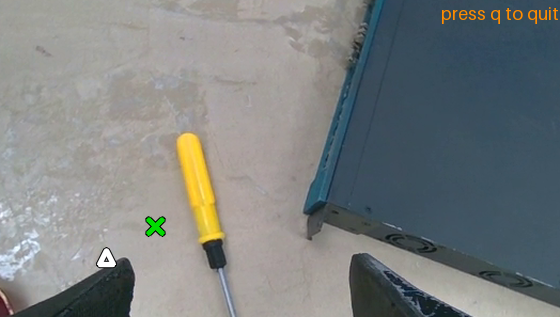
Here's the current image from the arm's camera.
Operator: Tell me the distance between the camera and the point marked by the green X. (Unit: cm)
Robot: The point marked by the green X is at a depth of 32.0 centimetres.
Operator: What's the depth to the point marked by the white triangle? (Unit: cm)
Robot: The range from the camera to the point marked by the white triangle is 30.6 centimetres.
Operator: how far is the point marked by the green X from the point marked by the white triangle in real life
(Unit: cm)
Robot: The vector from the point marked by the white triangle to the point marked by the green X has a length of 3.9 centimetres.
